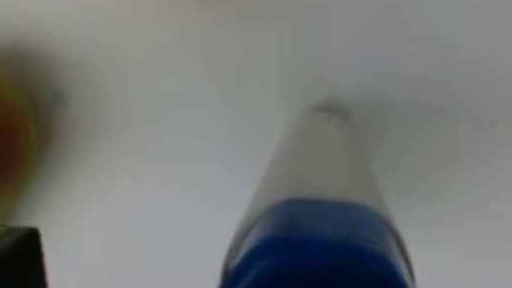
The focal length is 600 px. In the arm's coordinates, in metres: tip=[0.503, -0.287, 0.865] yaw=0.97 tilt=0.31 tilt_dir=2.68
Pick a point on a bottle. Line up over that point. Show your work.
Bottle: at (317, 268)
Going straight down, the gripper lands at: (289, 256)
Error right in the picture ≈ 0.003 m
Error up in the picture ≈ 0.011 m (as if seen from straight overhead; perspective puts the point's pixel below the landing spot)
Picture right, in the arm's axes = (cos(yaw), sin(yaw)) = (cos(0.97), sin(0.97)) = (0.565, 0.825)
Picture up, in the arm's axes = (-sin(yaw), cos(yaw)) = (-0.825, 0.565)
Move = error right × picture right + error up × picture up = 0.003 × (0.565, 0.825) + 0.011 × (-0.825, 0.565) = (-0.007, 0.009) m
Goal = tip + move = (0.503, -0.287) + (-0.007, 0.009) = (0.496, -0.278) m
Distance to move = √((-0.007)² + 0.009²) = 0.011 m
Lined up before moving (within 0.02 m)? 0.011 < 0.02, so yes
